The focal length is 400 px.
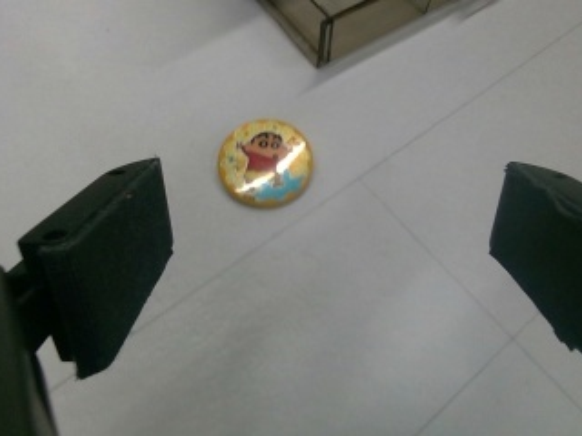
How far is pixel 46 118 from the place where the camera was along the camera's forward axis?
201mm

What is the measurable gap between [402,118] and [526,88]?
73 millimetres

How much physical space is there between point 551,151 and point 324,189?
0.116 meters

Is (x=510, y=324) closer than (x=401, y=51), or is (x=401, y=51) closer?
(x=510, y=324)

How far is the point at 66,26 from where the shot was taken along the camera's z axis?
23.1 cm

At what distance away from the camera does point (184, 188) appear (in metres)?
0.183

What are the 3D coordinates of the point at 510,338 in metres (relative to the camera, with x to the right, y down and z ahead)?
(0.087, 0.048, 0.152)

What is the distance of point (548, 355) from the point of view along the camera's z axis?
149mm

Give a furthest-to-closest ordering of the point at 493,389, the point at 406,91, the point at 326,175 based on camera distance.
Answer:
the point at 406,91 > the point at 326,175 > the point at 493,389

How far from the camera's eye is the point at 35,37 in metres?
0.227

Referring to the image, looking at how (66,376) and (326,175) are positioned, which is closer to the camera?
(66,376)

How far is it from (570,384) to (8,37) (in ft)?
1.066

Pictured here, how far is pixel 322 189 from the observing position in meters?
0.182

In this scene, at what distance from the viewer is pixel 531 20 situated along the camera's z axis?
0.228 meters

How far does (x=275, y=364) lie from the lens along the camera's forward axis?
14.9 centimetres

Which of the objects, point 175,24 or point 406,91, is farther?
point 175,24

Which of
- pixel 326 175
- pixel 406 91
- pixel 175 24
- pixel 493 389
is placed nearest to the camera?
pixel 493 389

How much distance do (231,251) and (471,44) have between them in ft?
0.590

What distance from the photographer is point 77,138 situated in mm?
196

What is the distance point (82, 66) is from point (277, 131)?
0.393 ft

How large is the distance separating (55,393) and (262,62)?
180 mm

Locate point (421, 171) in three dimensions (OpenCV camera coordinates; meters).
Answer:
(0.062, -0.022, 0.185)

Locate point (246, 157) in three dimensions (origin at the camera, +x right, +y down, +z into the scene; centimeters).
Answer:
(-2.0, -2.8, 18.1)
